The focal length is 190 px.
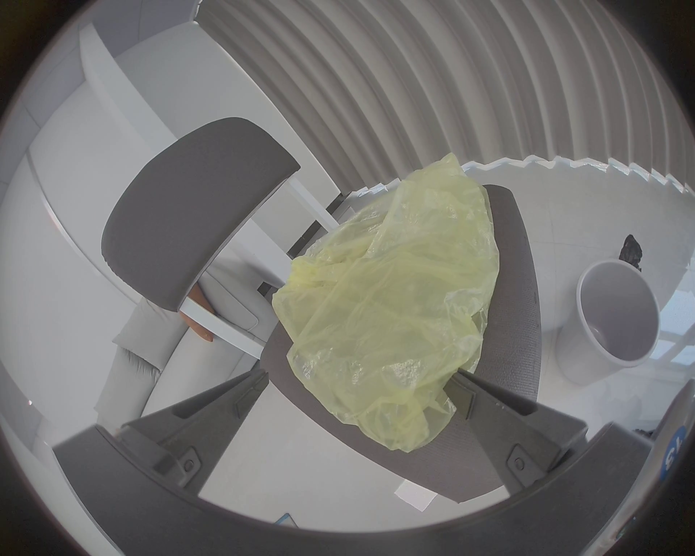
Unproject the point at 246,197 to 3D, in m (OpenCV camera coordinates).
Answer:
(-0.184, -0.149, 0.299)

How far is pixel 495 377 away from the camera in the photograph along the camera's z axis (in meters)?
0.12

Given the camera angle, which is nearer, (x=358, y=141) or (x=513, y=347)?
(x=513, y=347)

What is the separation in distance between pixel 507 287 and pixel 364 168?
1.78 metres

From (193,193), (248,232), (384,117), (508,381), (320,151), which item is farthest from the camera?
(320,151)

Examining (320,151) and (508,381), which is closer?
(508,381)

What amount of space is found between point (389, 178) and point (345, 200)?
2.012 ft

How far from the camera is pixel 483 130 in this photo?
0.79 metres

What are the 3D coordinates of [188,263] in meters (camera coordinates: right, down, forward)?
(-0.261, -0.027, 0.249)

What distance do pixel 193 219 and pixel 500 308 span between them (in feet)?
1.47

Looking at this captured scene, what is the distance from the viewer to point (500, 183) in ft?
2.67

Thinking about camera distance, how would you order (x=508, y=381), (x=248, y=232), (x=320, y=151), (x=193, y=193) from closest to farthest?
(x=508, y=381), (x=193, y=193), (x=248, y=232), (x=320, y=151)

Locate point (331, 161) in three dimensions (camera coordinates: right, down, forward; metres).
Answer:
(-0.171, -1.205, 1.723)

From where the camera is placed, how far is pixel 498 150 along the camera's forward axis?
847mm

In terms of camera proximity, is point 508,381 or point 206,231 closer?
point 508,381

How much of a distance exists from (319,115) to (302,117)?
218mm

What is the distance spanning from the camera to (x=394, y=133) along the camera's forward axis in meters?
1.18

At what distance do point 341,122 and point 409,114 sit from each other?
57.9 cm

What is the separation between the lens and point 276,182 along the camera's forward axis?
33.7 cm

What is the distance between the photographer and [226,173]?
10.97 inches

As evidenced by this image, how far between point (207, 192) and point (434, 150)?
1.48 metres

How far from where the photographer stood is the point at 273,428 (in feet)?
2.26

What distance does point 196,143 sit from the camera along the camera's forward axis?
0.24 m
